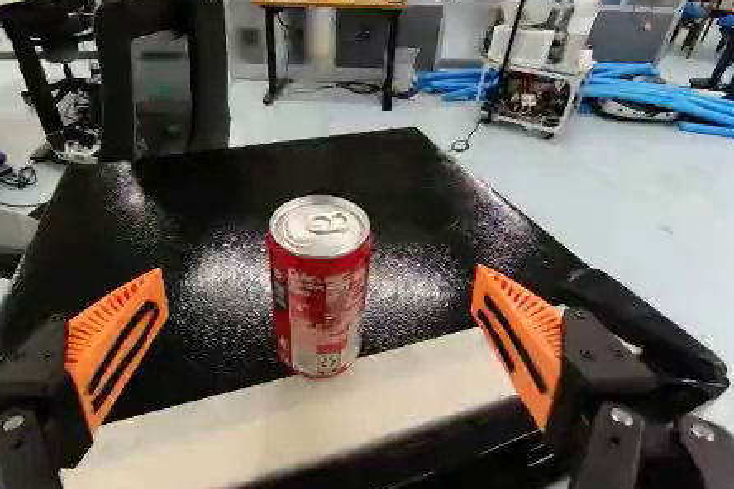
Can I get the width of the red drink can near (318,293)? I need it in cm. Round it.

5

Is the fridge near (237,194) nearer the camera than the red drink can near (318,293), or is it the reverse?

red drink can

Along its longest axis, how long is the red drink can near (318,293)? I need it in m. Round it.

0.11

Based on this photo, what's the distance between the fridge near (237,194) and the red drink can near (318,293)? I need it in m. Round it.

0.25

